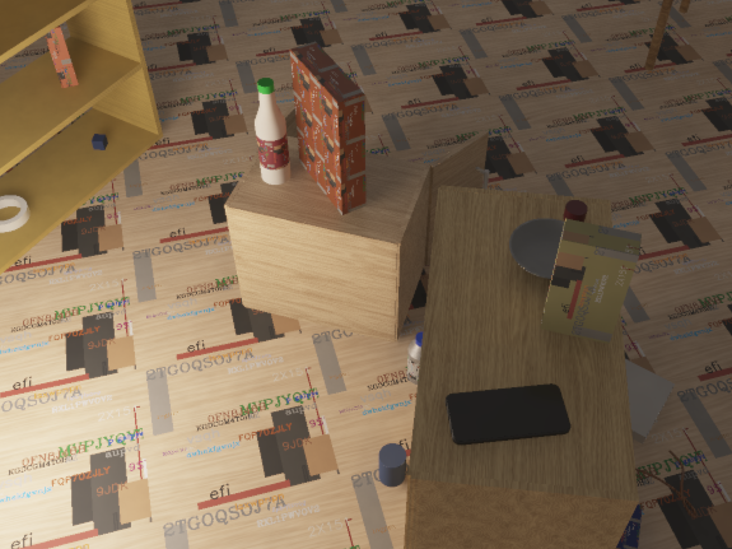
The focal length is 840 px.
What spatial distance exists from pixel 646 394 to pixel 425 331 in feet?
2.60

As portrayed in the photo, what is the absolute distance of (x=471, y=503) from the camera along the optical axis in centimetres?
102.4

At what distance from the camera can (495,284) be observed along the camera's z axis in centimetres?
119.3

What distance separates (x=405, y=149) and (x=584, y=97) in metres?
0.59

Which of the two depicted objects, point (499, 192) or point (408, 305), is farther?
point (408, 305)

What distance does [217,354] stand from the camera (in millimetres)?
1839

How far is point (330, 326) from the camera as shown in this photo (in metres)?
1.88

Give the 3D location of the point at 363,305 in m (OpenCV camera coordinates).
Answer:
(-0.005, 0.065, 1.789)

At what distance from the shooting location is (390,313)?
5.853 ft

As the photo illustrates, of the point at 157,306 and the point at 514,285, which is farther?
the point at 157,306

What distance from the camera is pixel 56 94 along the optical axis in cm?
204.8

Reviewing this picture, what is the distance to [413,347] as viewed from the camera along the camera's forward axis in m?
1.72

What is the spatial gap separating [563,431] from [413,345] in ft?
2.33

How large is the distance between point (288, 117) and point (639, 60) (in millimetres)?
1265

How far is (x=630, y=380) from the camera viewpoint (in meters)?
1.75

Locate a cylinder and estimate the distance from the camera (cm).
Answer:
[576, 210], 125.8 cm

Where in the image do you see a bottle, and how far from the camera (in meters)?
[271, 136], 1.638 meters

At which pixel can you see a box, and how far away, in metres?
(590,280), 1.043 metres

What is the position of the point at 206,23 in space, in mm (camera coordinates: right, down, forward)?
(-504, -796, 2695)

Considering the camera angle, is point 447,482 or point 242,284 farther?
point 242,284
